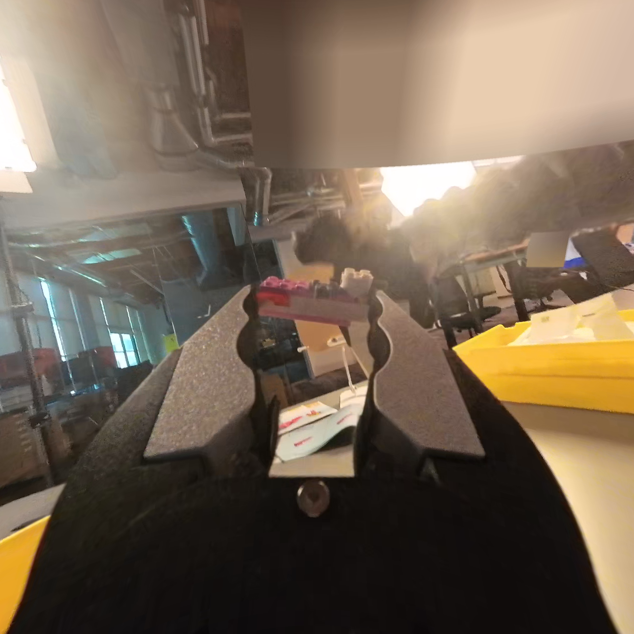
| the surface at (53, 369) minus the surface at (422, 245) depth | 315 cm |
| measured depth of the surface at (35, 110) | 68 cm |
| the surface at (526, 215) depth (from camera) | 23 cm |
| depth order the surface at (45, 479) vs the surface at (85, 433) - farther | the surface at (85, 433) |
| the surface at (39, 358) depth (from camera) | 321 cm |
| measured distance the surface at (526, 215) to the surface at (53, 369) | 478 cm |
